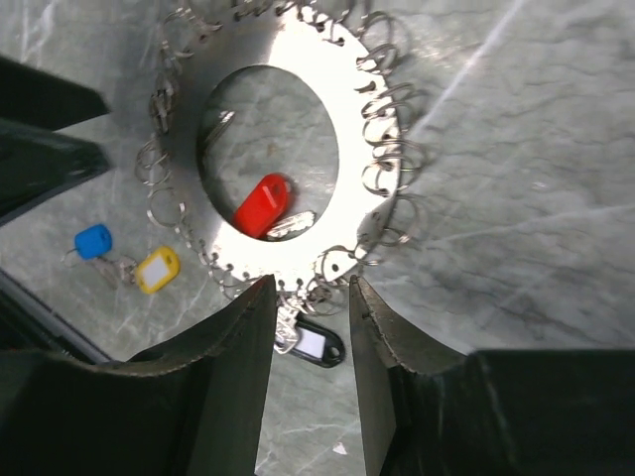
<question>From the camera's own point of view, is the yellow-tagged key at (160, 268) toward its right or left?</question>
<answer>Left.</answer>
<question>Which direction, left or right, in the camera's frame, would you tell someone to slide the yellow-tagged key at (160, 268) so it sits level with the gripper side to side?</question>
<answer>Right.</answer>
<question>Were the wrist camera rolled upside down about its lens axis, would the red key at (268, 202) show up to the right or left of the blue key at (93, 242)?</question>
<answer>Left.</answer>
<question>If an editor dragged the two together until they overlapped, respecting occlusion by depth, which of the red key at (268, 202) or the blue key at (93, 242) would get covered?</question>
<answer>The blue key.</answer>
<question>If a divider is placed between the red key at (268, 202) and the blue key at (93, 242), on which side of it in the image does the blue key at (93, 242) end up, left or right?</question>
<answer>Left.</answer>
